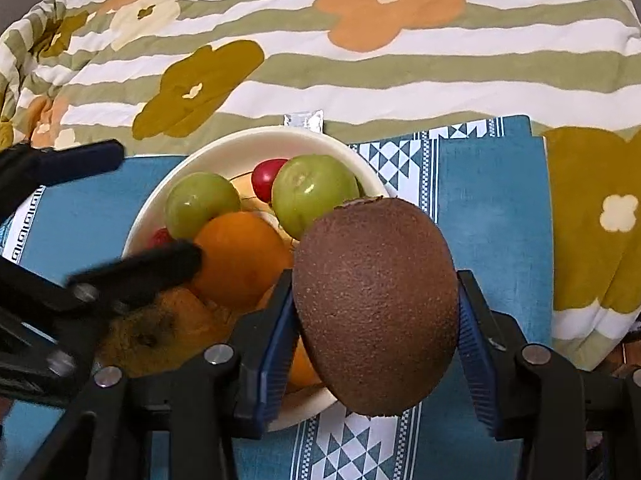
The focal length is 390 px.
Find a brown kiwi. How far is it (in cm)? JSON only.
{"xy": [374, 277], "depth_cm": 9.6}
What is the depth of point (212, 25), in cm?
76.6
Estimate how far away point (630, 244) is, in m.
0.375
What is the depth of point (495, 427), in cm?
6.4
